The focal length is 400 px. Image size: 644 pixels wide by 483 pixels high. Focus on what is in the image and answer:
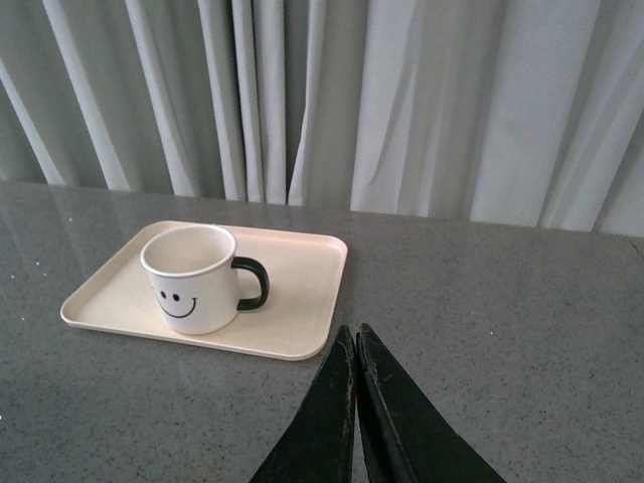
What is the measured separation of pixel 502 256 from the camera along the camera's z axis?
55.3 cm

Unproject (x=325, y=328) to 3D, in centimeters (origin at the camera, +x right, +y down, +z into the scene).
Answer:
(0.4, 8.9, 43.3)

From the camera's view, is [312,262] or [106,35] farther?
[106,35]

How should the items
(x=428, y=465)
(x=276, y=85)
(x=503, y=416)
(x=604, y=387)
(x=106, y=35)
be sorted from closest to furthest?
1. (x=428, y=465)
2. (x=503, y=416)
3. (x=604, y=387)
4. (x=276, y=85)
5. (x=106, y=35)

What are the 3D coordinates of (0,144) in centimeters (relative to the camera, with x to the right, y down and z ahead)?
(-60.6, -19.2, 74.8)

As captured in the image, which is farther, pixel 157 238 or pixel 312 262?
pixel 312 262

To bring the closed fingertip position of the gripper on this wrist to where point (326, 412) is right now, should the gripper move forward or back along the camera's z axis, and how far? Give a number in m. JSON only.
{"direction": "back", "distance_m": 0.032}

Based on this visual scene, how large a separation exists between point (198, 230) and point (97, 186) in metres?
0.458

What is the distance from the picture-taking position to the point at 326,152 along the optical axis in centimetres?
63.2

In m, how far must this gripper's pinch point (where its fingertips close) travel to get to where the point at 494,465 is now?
0.286

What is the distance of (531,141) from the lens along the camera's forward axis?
529 mm

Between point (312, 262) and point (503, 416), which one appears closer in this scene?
point (503, 416)

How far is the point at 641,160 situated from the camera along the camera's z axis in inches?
20.85

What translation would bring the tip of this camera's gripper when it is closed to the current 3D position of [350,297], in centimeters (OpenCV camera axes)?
(2.6, 3.9, 37.8)

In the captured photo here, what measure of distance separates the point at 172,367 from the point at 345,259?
25.7cm

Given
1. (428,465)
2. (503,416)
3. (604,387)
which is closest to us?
(428,465)

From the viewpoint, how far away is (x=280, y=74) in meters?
0.560

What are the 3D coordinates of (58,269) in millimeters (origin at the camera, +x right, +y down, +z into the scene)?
(-351, 31, 530)

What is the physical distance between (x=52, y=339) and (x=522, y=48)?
0.627m

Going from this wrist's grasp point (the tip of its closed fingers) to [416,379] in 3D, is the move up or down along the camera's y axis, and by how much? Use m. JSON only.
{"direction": "down", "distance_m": 0.104}

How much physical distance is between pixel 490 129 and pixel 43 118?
28.99 inches

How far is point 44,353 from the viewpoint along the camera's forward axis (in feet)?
1.333

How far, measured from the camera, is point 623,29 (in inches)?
17.36

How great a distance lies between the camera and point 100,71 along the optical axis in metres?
0.624

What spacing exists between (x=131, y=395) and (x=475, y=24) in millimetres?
564

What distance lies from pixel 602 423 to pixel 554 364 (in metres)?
0.064

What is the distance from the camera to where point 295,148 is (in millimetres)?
632
